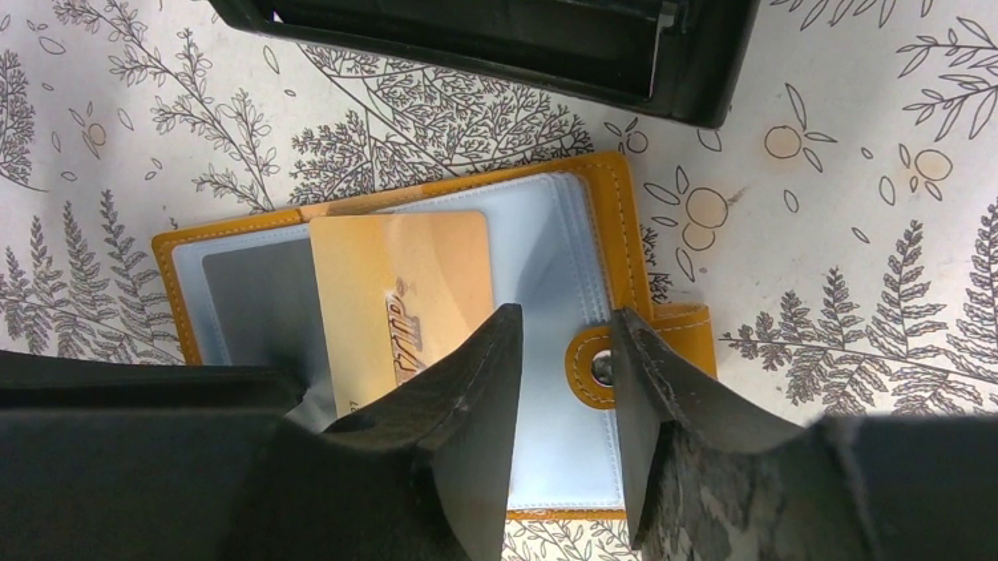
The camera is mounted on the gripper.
The tan rectangular card sits on which side of the fingers, left or right? Answer: left
Would moving the gripper 30 mm in its pointing direction leave it still before the tan rectangular card? (Y/N) Answer: N
